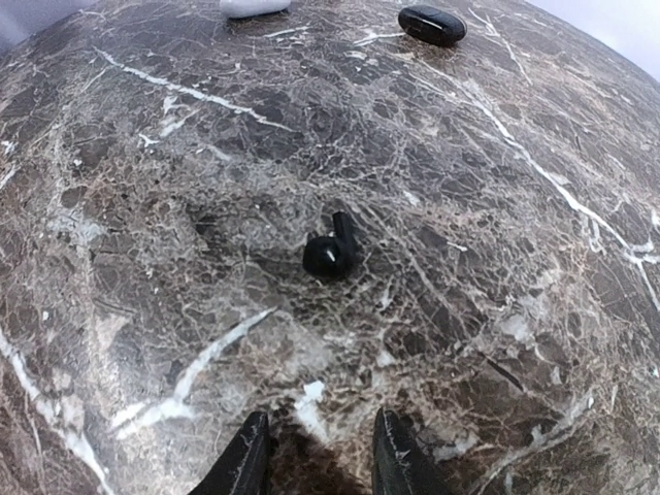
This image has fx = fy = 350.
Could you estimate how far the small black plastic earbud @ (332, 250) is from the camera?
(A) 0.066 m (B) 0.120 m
B
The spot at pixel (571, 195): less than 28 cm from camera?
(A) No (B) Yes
B
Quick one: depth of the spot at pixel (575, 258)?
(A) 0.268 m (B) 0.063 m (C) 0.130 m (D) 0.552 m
C
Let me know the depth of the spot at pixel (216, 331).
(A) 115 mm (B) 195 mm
A
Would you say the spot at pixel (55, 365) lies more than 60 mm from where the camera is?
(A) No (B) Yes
B
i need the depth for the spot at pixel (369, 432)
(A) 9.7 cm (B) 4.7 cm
A
